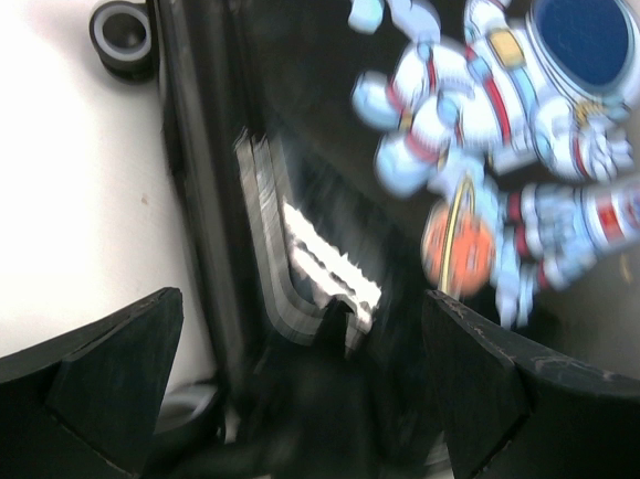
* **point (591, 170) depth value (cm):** 23.0
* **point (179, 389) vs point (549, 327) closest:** point (549, 327)
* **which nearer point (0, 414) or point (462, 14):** point (0, 414)
